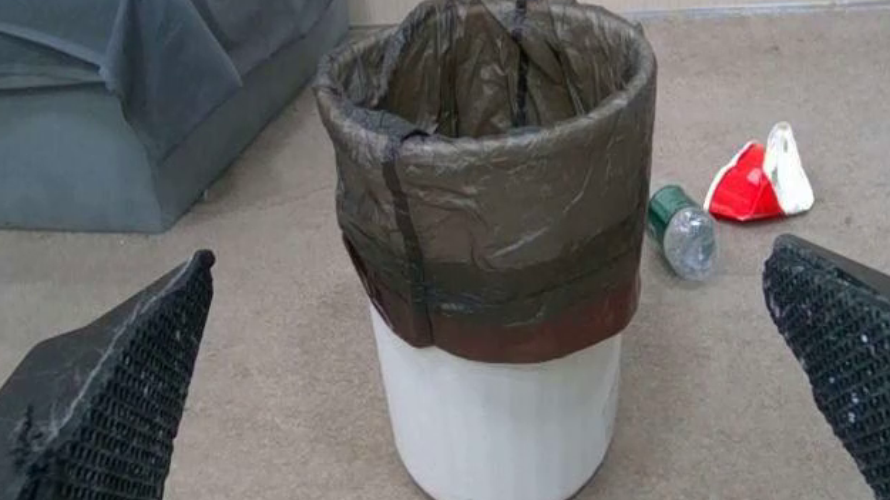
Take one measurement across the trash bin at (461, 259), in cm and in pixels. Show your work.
Physical size ≈ 20.5 cm
Edges: (360, 277), (644, 228)
Size in pixels = sqrt((644 - 360)^2 + (277 - 228)^2) = 288 px
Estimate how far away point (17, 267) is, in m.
0.974
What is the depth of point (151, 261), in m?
0.953
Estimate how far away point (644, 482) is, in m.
0.570
